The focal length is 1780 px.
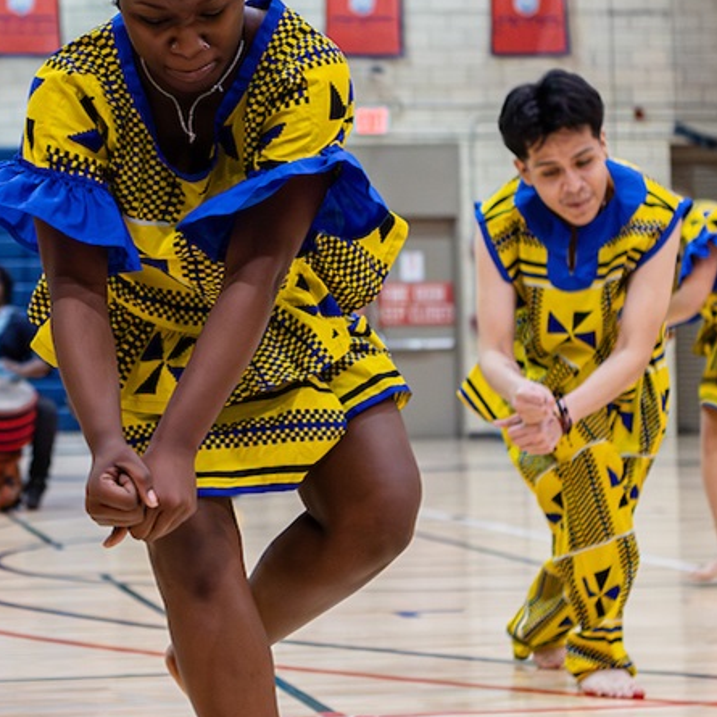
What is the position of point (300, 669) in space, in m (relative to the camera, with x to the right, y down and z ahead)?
(-0.14, 0.77, 4.46)

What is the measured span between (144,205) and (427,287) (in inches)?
552

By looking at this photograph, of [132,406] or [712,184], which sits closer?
[132,406]

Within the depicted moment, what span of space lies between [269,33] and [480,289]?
1768 millimetres

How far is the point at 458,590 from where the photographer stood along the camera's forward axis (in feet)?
19.9

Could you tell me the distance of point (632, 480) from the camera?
415 centimetres

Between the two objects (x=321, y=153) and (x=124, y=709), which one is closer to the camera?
(x=321, y=153)

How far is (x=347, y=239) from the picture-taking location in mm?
2556

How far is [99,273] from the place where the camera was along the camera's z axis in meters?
2.32

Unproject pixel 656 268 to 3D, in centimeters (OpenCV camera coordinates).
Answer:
(67, -20, 405)

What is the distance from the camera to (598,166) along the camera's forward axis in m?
3.94

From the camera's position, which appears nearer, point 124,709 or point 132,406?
point 132,406

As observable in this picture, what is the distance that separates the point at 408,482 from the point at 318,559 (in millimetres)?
183

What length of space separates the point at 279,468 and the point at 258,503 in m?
7.68

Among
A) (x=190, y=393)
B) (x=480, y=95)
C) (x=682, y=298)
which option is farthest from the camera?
(x=480, y=95)

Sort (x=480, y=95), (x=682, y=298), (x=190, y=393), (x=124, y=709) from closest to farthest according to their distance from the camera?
1. (x=190, y=393)
2. (x=124, y=709)
3. (x=682, y=298)
4. (x=480, y=95)

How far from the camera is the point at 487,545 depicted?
7617 millimetres

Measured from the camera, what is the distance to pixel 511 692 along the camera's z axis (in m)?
4.10

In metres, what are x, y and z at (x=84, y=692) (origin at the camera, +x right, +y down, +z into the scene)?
(-0.64, 0.77, 4.14)

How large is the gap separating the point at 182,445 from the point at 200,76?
486 mm

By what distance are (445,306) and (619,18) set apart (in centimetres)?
315

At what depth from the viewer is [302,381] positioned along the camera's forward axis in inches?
100

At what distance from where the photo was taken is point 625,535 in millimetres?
4093
